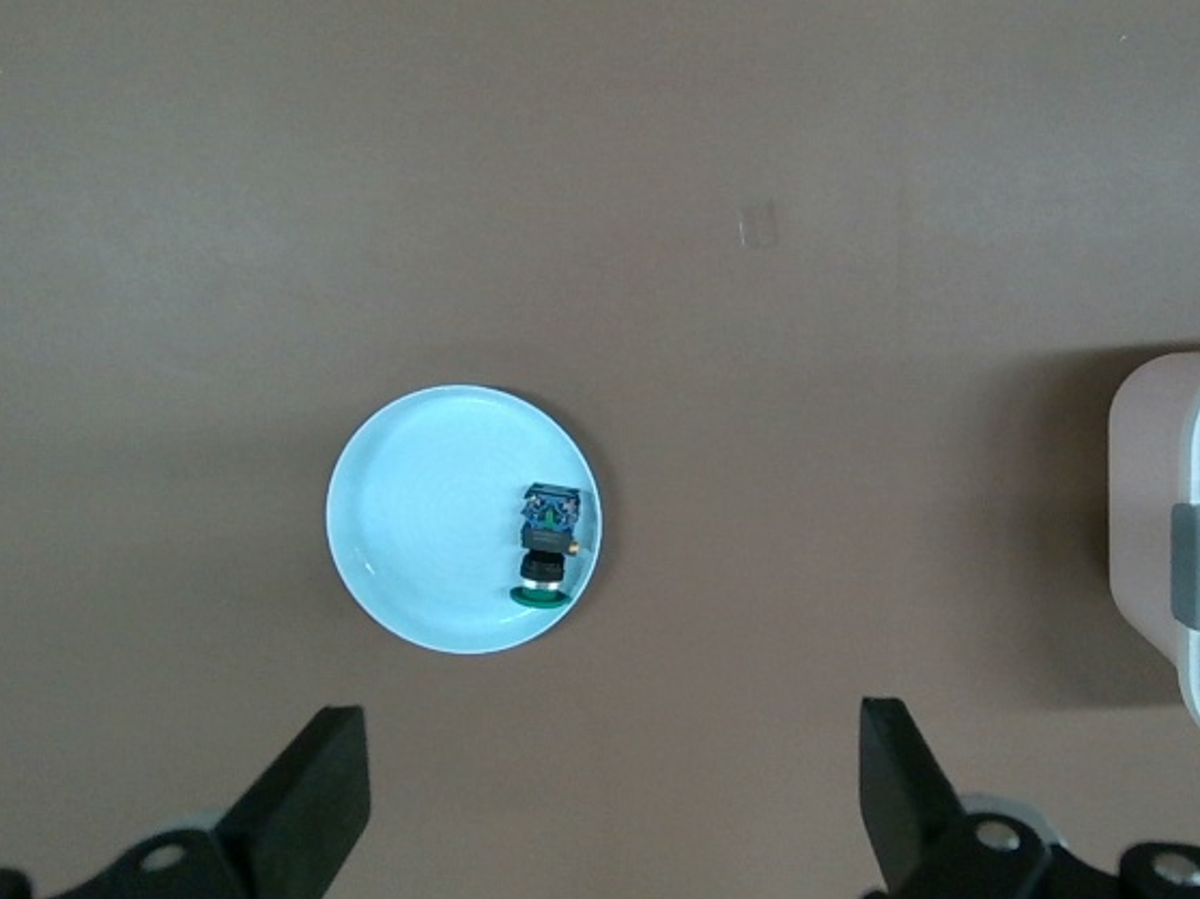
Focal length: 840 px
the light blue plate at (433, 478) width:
183 millimeters
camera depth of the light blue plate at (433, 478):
571 millimeters
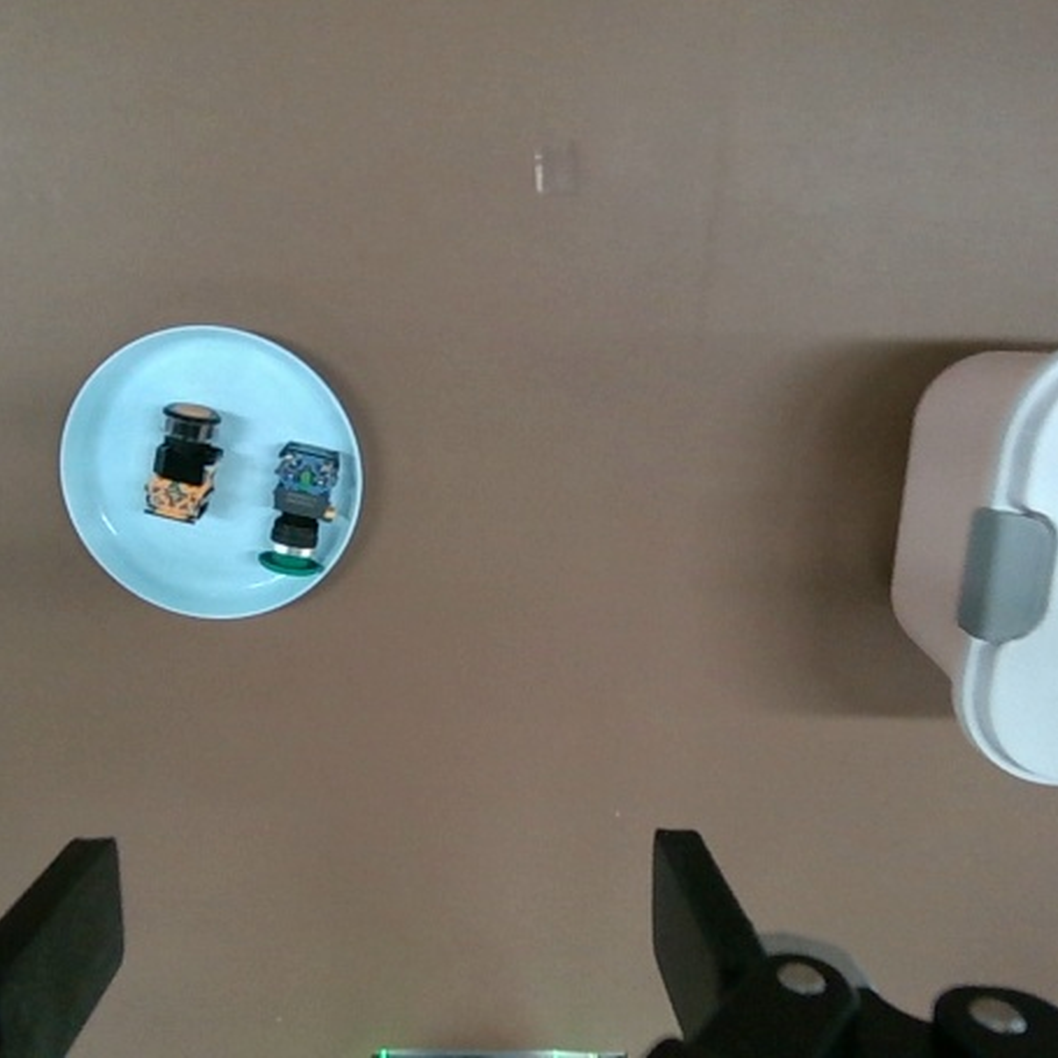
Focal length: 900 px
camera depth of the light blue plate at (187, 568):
584 millimeters
